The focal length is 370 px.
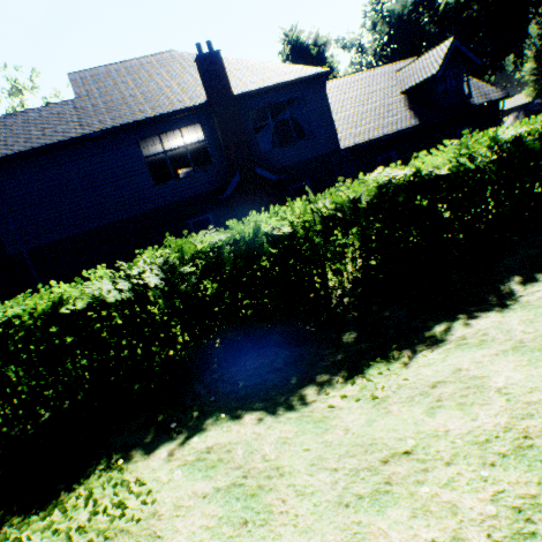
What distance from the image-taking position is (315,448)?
4.21 metres

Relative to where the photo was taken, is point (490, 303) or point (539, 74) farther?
point (539, 74)

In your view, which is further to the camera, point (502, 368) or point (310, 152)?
point (310, 152)

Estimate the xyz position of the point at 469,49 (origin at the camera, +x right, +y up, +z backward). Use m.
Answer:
(9.93, 11.20, -19.83)

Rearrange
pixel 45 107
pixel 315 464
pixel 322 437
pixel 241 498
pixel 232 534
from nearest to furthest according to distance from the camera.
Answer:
pixel 232 534, pixel 241 498, pixel 315 464, pixel 322 437, pixel 45 107

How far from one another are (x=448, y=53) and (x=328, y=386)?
20.4m

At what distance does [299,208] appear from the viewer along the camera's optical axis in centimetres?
863

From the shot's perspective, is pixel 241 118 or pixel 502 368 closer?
pixel 502 368

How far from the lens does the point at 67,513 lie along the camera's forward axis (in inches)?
157

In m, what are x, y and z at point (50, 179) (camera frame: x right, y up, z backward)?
(-8.72, 3.59, -14.03)

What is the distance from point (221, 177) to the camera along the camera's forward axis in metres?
16.4

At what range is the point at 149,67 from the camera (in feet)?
60.7

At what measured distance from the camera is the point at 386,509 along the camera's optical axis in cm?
324

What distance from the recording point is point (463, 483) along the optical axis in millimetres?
3298

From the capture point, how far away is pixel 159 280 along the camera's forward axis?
20.4 ft

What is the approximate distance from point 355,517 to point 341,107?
21.0 metres

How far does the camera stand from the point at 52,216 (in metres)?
14.2

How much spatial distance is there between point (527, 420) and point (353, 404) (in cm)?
189

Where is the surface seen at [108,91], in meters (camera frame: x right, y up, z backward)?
(-7.50, 8.21, -16.72)

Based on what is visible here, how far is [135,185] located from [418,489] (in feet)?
48.5

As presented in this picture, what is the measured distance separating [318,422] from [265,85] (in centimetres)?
1550

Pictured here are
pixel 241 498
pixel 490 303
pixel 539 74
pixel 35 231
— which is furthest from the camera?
pixel 539 74

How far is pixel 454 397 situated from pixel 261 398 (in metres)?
2.59
